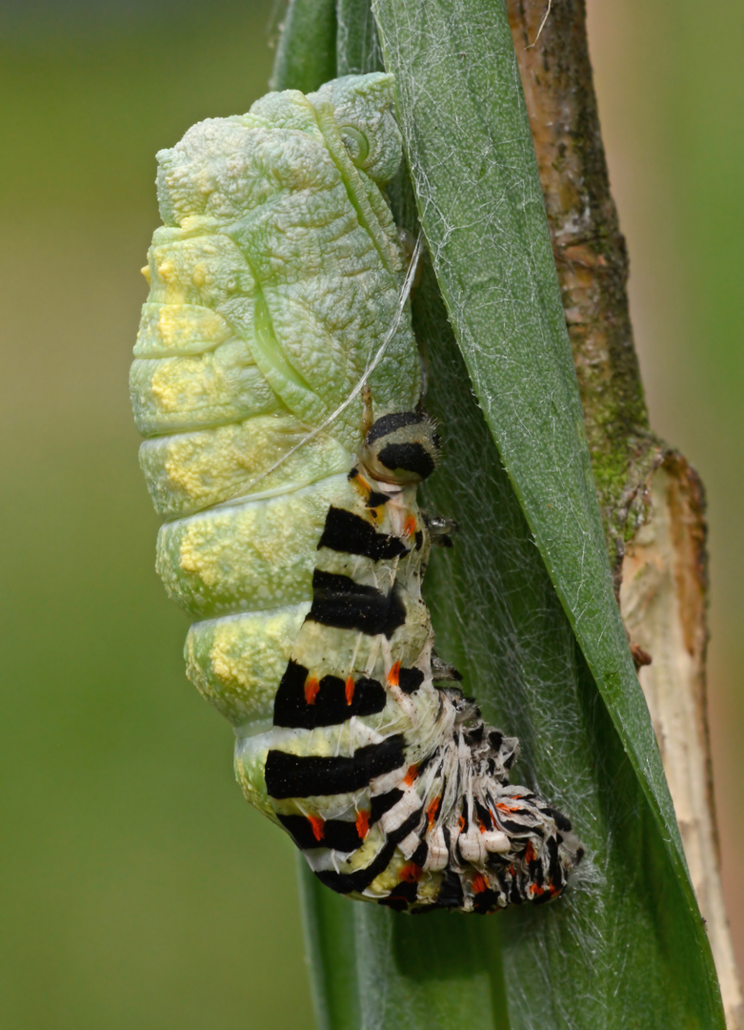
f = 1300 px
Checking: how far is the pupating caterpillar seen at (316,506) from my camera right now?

about 51 mm

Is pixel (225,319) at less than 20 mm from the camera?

no

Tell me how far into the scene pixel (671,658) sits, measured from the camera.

about 58 mm

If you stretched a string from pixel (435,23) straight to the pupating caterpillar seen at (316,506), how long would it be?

about 19 mm

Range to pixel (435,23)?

about 47 mm

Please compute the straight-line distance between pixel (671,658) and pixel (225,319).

about 25 mm

